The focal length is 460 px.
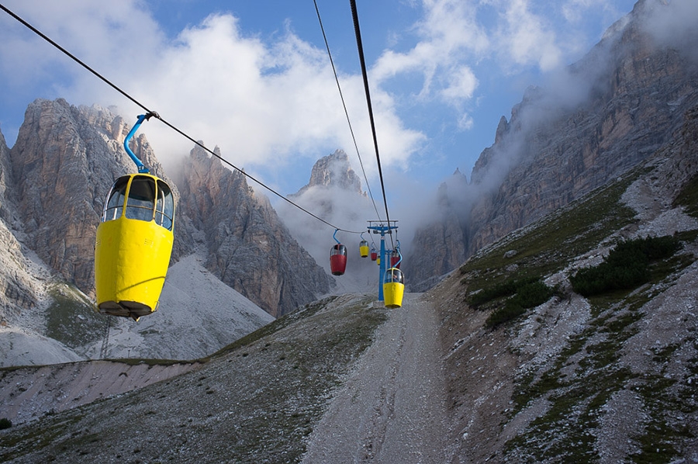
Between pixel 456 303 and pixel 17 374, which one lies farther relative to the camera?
pixel 17 374

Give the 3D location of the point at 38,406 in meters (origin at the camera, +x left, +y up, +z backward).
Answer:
(39.33, -22.14, -58.50)

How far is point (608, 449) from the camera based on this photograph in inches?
487

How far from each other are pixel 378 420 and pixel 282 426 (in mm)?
4608

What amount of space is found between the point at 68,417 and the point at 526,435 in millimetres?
36139

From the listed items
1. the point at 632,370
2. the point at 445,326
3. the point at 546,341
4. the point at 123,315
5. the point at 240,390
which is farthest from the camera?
the point at 445,326

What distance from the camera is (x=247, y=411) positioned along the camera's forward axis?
25.8 metres

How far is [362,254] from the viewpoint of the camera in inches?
2117

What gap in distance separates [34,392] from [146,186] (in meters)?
63.7

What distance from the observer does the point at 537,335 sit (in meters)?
24.7

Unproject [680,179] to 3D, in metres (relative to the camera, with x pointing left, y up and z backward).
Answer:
(-42.00, 6.63, -58.53)

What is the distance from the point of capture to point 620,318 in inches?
878

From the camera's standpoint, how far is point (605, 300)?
2662 cm

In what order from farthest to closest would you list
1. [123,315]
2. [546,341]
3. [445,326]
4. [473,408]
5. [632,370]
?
[445,326], [546,341], [473,408], [632,370], [123,315]

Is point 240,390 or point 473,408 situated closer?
point 473,408

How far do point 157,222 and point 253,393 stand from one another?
1916cm

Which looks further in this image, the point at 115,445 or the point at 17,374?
the point at 17,374

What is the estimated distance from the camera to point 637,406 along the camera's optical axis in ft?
45.7

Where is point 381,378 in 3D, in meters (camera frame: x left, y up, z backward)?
(-2.02, -8.98, -28.38)

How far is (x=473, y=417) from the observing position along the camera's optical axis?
1872 centimetres

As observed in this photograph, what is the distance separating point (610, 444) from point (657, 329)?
323 inches

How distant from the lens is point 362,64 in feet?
24.3

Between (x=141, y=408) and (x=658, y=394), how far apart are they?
31313 millimetres
